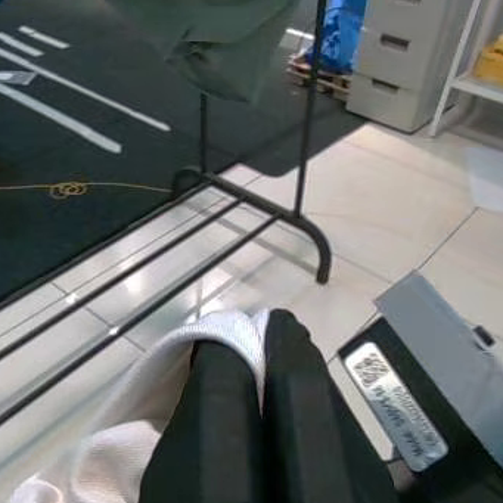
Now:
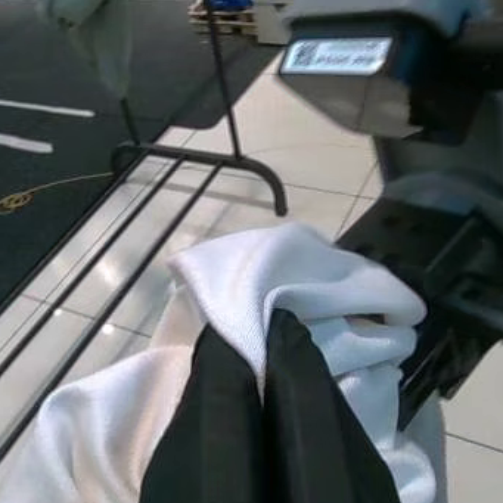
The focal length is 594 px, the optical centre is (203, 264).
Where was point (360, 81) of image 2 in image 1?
moved
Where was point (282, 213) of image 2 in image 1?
[322, 280]
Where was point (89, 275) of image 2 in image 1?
[120, 283]
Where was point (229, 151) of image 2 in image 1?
[289, 205]
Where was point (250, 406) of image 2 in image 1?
on the gripper
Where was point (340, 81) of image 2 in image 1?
moved
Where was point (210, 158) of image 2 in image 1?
[269, 207]
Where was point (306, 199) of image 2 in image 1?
[349, 275]
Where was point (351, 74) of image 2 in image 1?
moved
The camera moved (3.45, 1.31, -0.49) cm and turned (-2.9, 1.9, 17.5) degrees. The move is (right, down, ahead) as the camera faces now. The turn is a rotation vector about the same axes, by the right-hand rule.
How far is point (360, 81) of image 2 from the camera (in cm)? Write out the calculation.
Match in image 1: it moved, so can't triangulate
Depth ≈ 14.6 cm
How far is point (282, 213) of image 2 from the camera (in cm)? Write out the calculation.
Match in image 1: (322, 280)
Lens distortion: small
With the camera's turn undone = (322, 280) rotated by (2.9, -1.9, -17.5) degrees = (297, 217)
Parallax in x = 297 - 282 = 15 px
Pixels from centre = 297 - 203 = 94 px
Depth = (focal length · move right - pixels from centre · move ahead) / parallax = (594 · 3.45 - 94 · (-0.49)) / 15 = (2049.3 - (-46.06)) / 15 = 2095.36 / 15 = 139.7 cm
